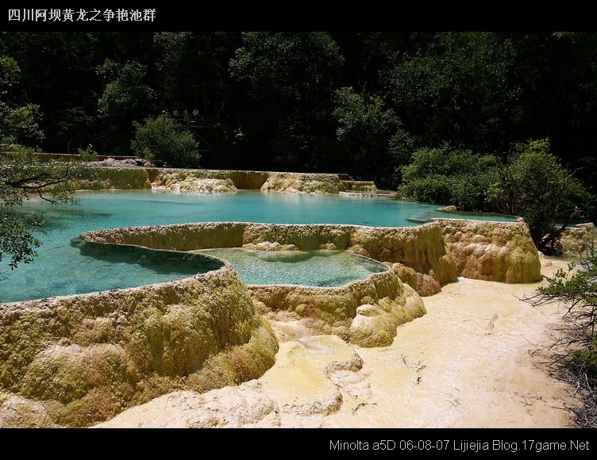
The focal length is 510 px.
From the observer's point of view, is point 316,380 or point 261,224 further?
point 261,224

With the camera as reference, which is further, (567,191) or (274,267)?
(567,191)

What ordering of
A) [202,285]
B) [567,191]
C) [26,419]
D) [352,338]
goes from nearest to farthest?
[26,419], [202,285], [352,338], [567,191]

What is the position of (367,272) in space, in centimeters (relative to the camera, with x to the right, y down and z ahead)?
(120, 74, 891)

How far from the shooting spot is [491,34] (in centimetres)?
2450

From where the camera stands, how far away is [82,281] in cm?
573

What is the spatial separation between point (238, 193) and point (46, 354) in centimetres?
1645

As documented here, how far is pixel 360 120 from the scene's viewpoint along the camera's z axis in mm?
24219

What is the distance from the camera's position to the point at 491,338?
7711 millimetres

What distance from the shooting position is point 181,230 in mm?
10375

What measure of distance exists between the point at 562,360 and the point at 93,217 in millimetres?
10126

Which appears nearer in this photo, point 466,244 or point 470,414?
point 470,414

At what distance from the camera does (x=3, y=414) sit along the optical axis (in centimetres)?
391

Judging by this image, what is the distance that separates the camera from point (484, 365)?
6.71 m

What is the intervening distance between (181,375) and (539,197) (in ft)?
41.0

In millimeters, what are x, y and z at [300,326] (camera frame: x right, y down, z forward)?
(28, 1375, 7246)

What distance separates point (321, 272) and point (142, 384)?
15.1 feet

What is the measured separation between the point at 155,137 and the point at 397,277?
1772cm

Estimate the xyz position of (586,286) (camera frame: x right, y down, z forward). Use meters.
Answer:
(3.56, 0.70, 6.29)

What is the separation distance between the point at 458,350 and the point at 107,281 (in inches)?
188

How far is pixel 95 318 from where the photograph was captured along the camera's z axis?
15.0 ft

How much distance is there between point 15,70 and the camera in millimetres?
5742

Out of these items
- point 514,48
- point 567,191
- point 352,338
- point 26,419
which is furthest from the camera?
point 514,48
